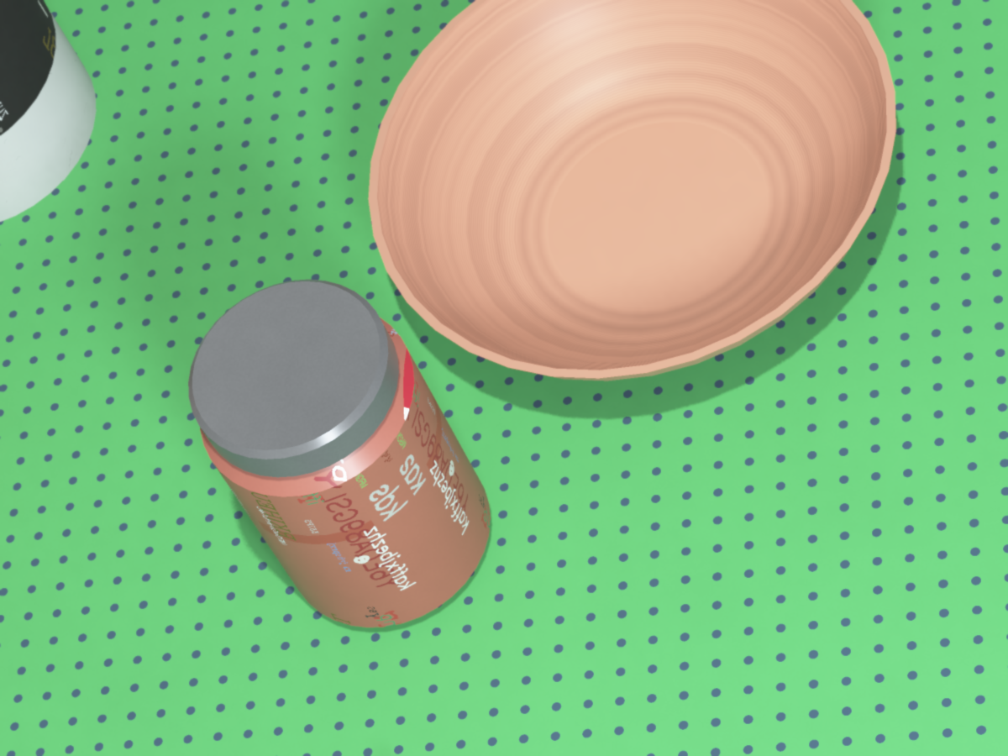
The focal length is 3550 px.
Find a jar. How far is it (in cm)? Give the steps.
Location: (338, 453)
Endpoints: (242, 507), (435, 400)
Apparent span = sqrt((435 - 242)**2 + (507 - 400)**2) = 221 px
Physical span ~ 6.8 cm
Distance from the camera = focal length * physical span / apparent span = 3550 * 6.8 / 221 = 109.2 cm
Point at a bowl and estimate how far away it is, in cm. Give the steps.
Location: (628, 175)
Endpoints: (369, 190), (880, 190)
Apparent span = 880 - 369 = 511 px
Physical span ~ 17.5 cm
Distance from the camera = focal length * physical span / apparent span = 3550 * 17.5 / 511 = 121.6 cm
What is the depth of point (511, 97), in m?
1.231
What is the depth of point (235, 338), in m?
1.089
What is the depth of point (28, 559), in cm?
120.6
